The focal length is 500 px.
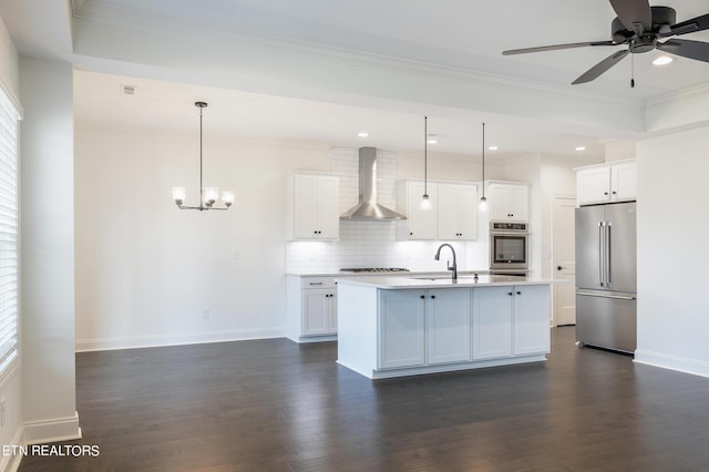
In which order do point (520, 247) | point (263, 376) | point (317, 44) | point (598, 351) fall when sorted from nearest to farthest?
point (317, 44), point (263, 376), point (598, 351), point (520, 247)

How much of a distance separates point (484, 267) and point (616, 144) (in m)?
2.61

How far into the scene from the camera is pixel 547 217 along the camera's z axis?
8.20 metres

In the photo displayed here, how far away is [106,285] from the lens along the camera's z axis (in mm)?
6215

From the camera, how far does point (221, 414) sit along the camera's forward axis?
374cm

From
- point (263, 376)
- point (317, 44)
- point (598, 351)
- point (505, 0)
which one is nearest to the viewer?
point (505, 0)

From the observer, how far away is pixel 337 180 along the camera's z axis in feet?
23.5

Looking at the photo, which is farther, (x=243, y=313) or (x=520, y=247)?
(x=520, y=247)

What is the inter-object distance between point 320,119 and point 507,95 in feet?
7.20

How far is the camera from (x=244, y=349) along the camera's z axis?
6176mm

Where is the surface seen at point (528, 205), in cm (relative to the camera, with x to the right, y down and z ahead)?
(289, -50, 835)

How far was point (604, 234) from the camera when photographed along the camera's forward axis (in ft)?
20.5

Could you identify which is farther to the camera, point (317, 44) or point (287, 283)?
point (287, 283)

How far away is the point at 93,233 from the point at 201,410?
3.38 m

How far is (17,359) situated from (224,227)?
12.8 feet

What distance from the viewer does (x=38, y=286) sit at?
3.25 m

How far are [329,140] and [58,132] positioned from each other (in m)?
4.12

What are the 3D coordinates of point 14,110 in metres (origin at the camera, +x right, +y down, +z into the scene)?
(-1.99, -0.74, 2.95)

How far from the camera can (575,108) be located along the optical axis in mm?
4977

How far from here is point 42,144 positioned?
326 centimetres

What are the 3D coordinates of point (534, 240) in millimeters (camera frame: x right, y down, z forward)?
(2945, 82, 8258)

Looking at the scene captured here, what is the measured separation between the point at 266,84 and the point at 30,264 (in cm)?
200
